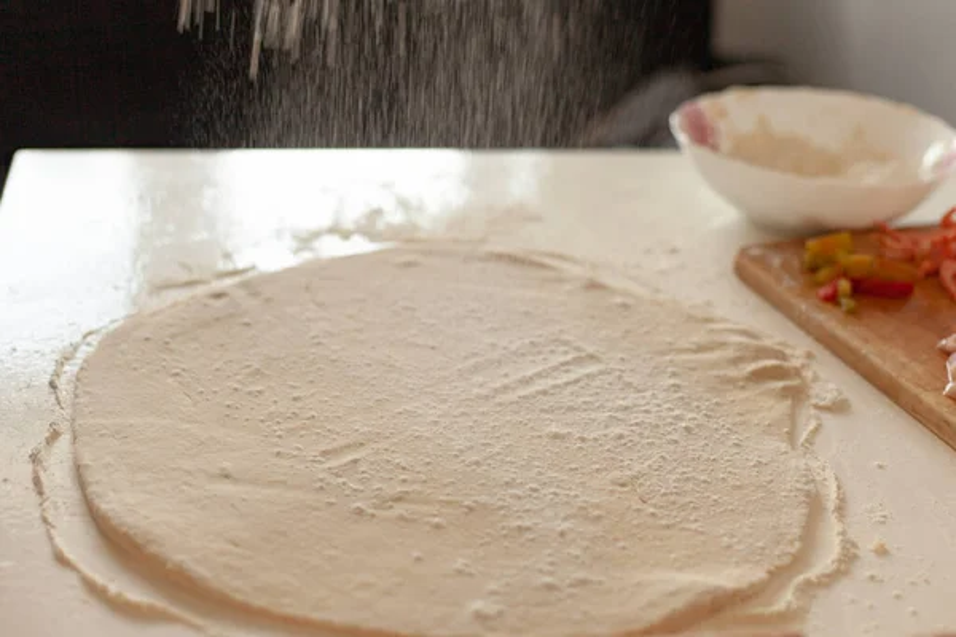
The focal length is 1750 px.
depth of the sliced red pepper at (x=883, y=287) (inches) = 40
